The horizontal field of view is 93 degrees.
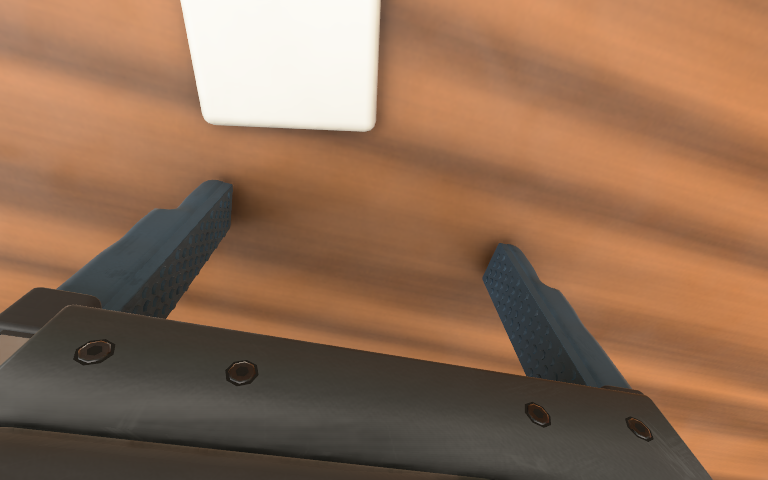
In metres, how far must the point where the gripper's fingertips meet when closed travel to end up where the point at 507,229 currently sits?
0.060

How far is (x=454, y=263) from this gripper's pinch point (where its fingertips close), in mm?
43

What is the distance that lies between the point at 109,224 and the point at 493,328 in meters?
0.181

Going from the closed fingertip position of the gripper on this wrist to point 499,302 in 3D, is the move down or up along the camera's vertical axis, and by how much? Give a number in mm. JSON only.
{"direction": "down", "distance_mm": 27}

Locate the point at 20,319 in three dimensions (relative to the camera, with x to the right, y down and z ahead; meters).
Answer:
(-0.064, 0.014, 0.064)

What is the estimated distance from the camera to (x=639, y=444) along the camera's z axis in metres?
0.064

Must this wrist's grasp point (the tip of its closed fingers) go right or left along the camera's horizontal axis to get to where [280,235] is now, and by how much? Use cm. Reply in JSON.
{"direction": "left", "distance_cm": 3.8}

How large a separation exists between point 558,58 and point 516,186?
0.154 feet

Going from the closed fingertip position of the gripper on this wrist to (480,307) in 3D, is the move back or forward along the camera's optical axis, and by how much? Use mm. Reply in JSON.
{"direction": "forward", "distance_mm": 27}

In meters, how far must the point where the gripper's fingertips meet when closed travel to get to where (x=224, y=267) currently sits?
0.067

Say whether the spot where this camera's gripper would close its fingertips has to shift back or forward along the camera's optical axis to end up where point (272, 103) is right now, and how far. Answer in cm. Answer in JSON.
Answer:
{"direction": "back", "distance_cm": 3.1}

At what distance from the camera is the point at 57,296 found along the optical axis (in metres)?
0.070

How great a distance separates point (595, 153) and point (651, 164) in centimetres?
2.5

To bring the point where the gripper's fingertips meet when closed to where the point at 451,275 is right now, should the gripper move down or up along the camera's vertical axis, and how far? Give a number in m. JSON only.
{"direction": "down", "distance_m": 0.019}

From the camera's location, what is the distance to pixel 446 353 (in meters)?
0.195

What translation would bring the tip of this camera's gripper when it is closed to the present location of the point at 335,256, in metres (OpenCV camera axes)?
(-0.015, 0.009, 0.009)

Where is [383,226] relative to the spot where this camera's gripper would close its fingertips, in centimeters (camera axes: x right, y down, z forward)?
(0.6, -0.4, 0.2)

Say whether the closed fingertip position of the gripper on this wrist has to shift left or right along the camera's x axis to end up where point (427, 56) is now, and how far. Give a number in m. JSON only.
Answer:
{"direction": "right", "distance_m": 0.021}

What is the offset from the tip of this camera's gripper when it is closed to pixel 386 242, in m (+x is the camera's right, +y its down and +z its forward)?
(0.008, 0.003, 0.006)

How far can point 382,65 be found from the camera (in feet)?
0.406
